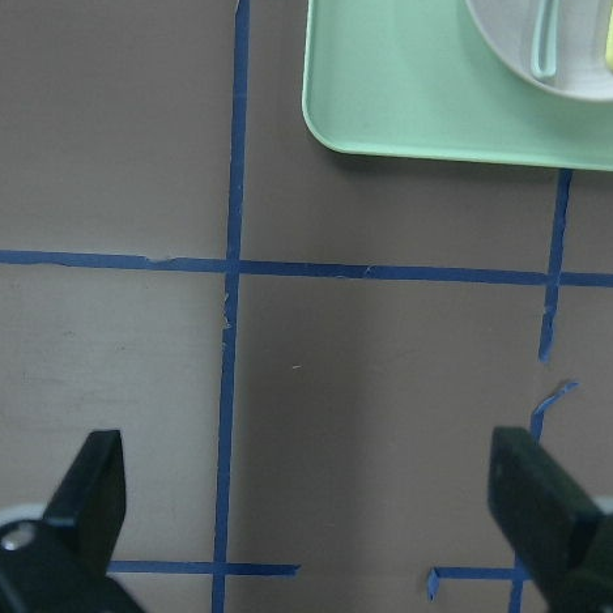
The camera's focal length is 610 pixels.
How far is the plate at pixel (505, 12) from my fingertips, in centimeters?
Around 39.2 cm, I'd say.
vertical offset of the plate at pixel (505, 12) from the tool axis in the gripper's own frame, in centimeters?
It's 17.8 cm up in the gripper's frame.
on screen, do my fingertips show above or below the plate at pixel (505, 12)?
In the frame, the fingertips are below the plate at pixel (505, 12).
